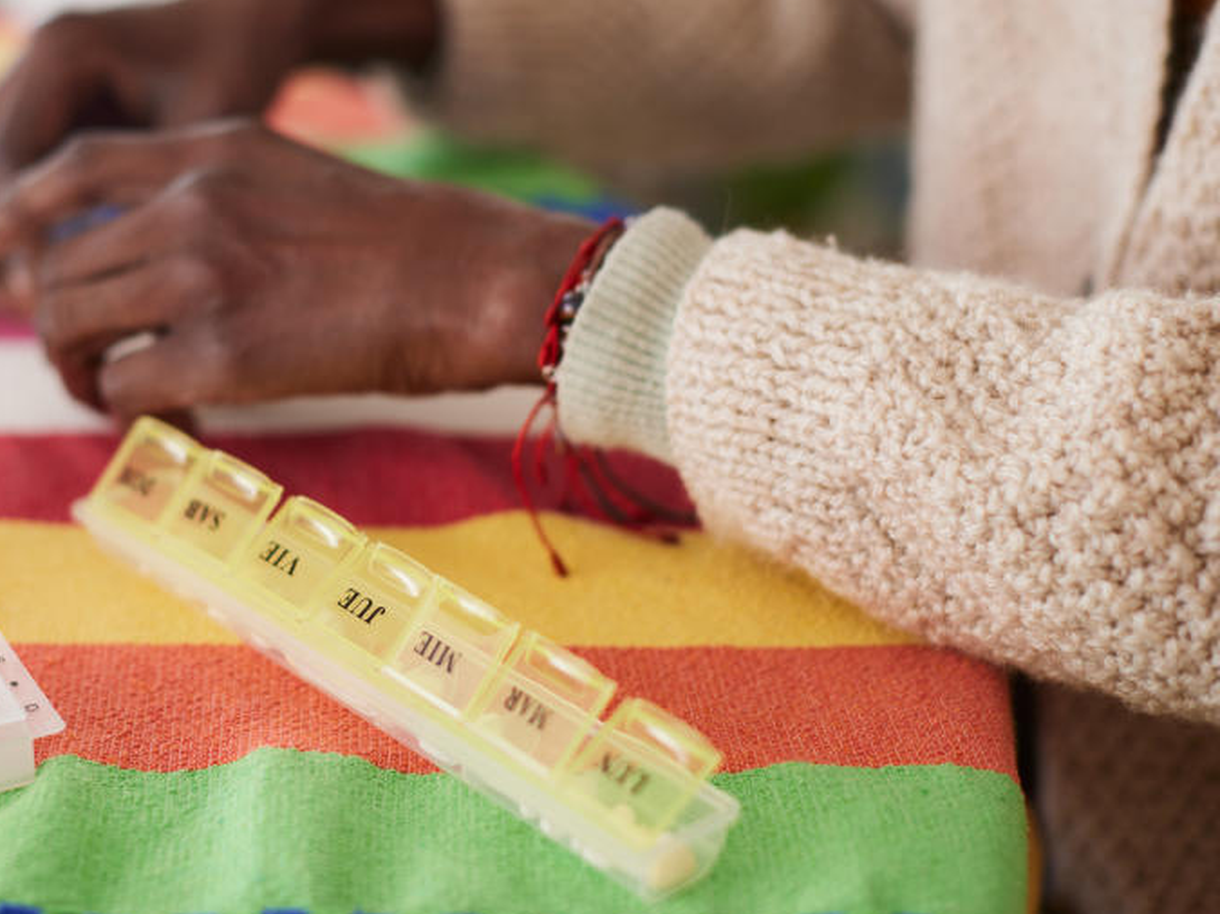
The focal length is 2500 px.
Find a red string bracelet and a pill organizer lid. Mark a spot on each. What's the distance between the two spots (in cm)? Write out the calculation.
Red string bracelet: at (579, 463), depth ≈ 58.6 cm
Pill organizer lid: at (664, 736), depth ≈ 48.0 cm
Gap across the image ≈ 5.0 cm
Depth gap = 58.6 − 48.0 = 10.6 cm
Distance = √(gap across the image² + depth gap²) = √(5.0² + 10.6²) = 11.7 cm
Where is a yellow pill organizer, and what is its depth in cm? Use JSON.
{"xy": [416, 658], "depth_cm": 50.1}
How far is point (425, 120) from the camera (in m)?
0.770
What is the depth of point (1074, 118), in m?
0.663
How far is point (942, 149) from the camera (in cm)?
69.8
